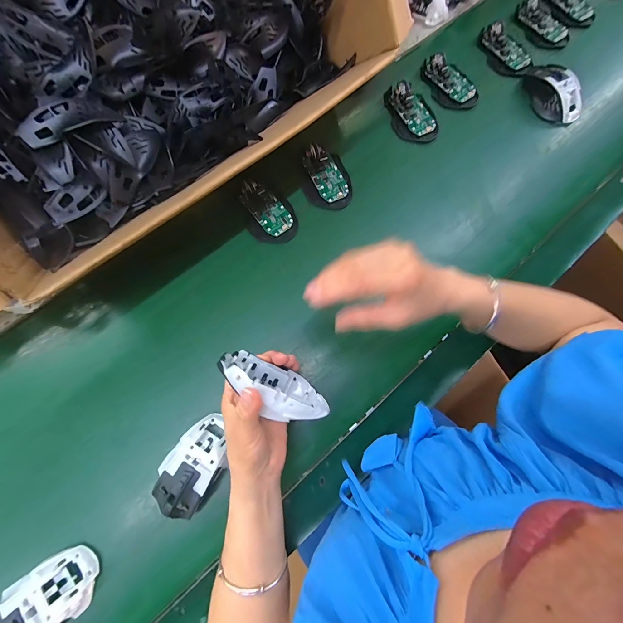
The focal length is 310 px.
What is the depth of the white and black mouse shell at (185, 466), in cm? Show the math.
Opposite edges: (223, 417), (161, 512)
Physical size ≈ 13.1 cm
Apparent size = sqrt((223 - 161)^2 + (512 - 417)^2) = 113 px
Distance = focal length * physical size / apparent size = 310 * 13.1 / 113 = 35.9 cm
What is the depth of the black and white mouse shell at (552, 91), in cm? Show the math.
Opposite edges: (553, 64), (552, 123)
Physical size ≈ 10.0 cm
Apparent size = sqrt((553 - 552)^2 + (123 - 64)^2) = 59 px
Distance = focal length * physical size / apparent size = 310 * 10.0 / 59 = 52.5 cm
